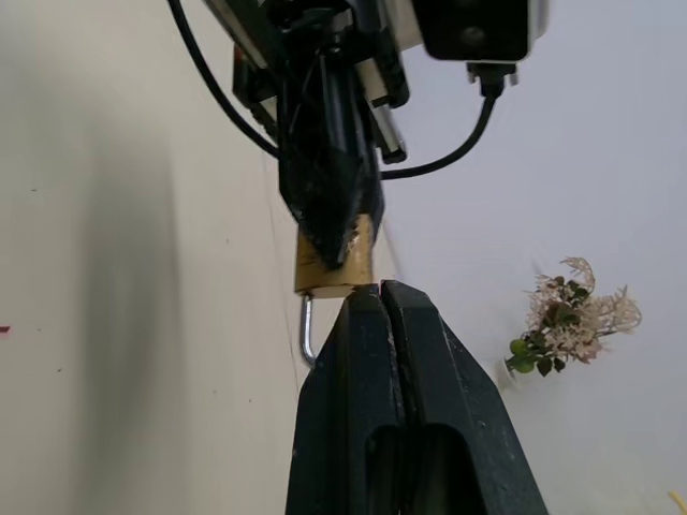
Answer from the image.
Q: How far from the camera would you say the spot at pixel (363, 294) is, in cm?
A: 8.4 cm
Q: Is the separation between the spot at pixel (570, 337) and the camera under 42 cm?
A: no
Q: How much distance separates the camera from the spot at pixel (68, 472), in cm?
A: 18.6 cm
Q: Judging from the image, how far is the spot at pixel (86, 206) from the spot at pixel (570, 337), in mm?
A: 619 mm
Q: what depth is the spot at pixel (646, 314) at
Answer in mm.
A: 577 mm
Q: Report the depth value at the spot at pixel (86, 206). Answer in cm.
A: 25.9 cm
